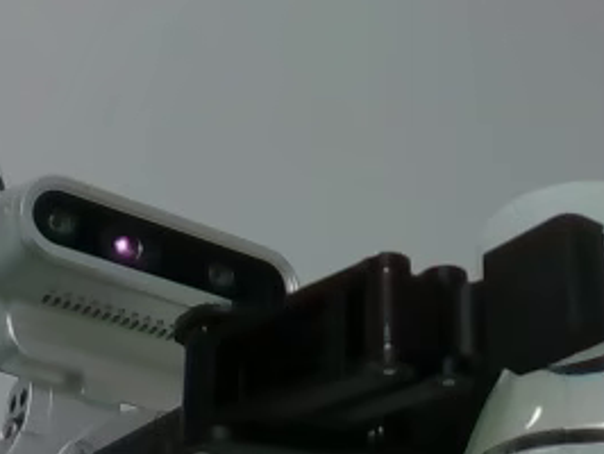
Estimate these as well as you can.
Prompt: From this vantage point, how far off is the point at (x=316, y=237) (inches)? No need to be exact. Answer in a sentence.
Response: The estimated depth of the point at (x=316, y=237) from the camera is 33 inches.

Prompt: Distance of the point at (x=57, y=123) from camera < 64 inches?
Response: Yes.

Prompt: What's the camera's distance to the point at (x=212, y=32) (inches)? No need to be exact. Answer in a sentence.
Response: The scene depth at the point at (x=212, y=32) is 33 inches.

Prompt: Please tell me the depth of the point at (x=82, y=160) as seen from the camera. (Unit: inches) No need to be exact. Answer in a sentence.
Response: The distance from the camera to the point at (x=82, y=160) is 32 inches.

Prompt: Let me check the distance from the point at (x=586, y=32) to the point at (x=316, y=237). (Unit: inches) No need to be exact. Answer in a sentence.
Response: Measured point to point, the point at (x=586, y=32) and the point at (x=316, y=237) are 9 inches apart.

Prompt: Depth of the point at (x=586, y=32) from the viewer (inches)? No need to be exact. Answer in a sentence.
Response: The camera sees the point at (x=586, y=32) at a depth of 35 inches.

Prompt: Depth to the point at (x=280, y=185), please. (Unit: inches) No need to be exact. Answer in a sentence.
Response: The point at (x=280, y=185) lies at roughly 33 inches from the camera.

